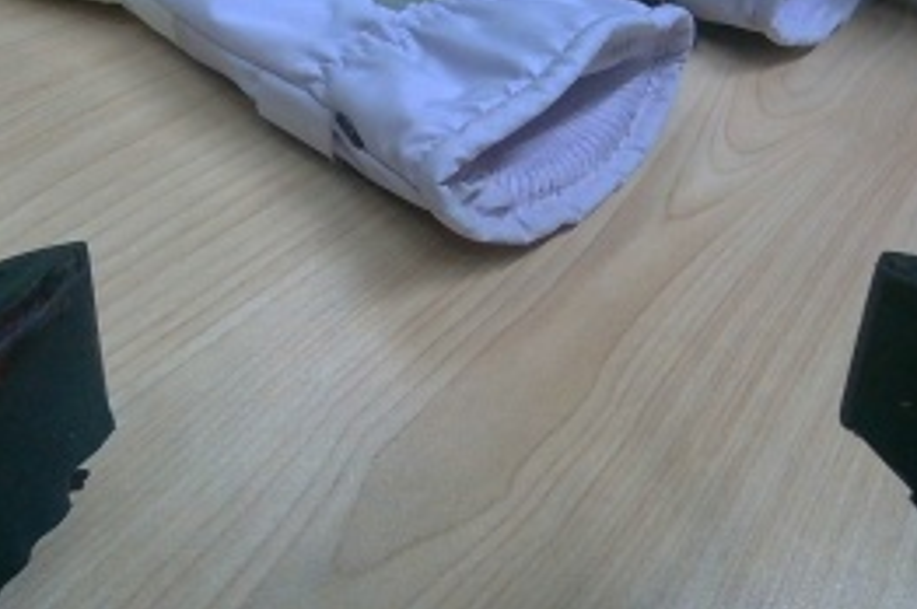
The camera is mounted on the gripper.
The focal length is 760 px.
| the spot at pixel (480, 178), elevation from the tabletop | 1.7 cm |
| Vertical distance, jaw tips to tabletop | 4.3 cm |
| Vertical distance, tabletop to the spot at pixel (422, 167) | 2.5 cm |
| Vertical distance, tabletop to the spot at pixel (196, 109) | 0.0 cm |
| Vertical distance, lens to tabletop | 12.2 cm |
